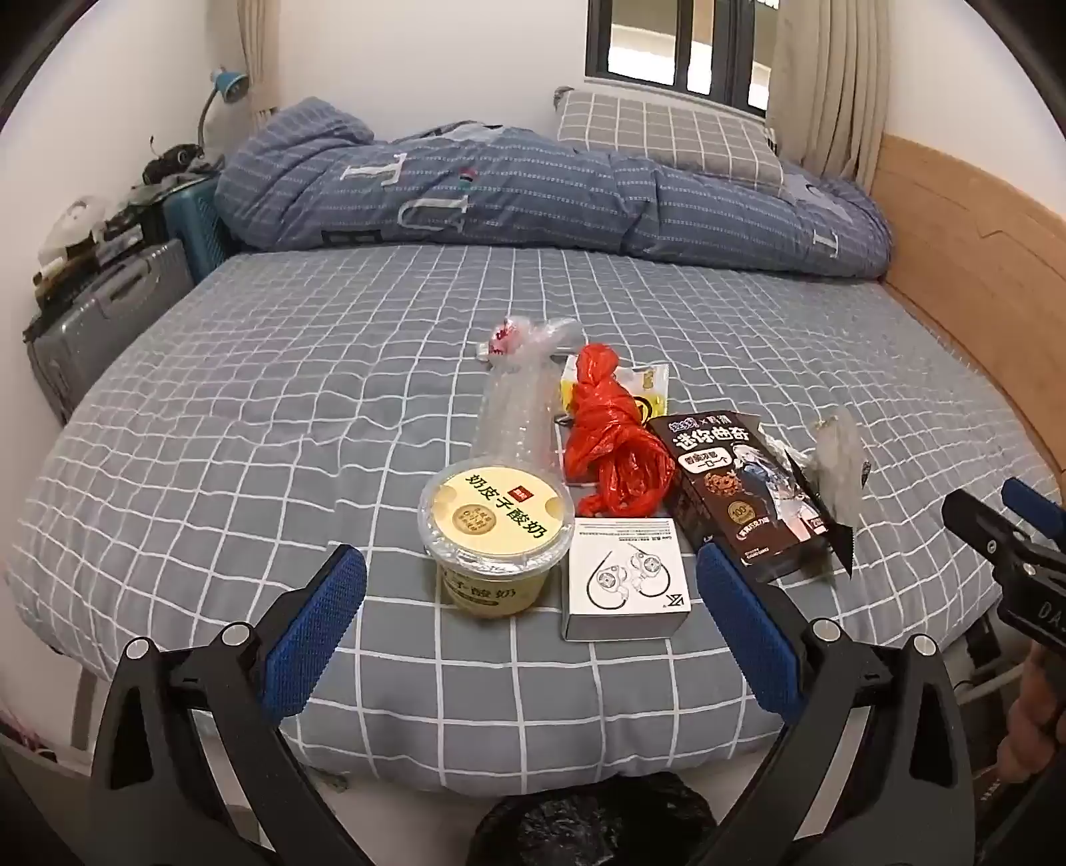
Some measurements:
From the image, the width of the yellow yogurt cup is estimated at 0.08 m.
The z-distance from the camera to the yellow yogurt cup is 0.21 m.
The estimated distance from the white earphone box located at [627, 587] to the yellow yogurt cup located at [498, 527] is 0.08 m.
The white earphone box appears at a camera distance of 0.22 m.
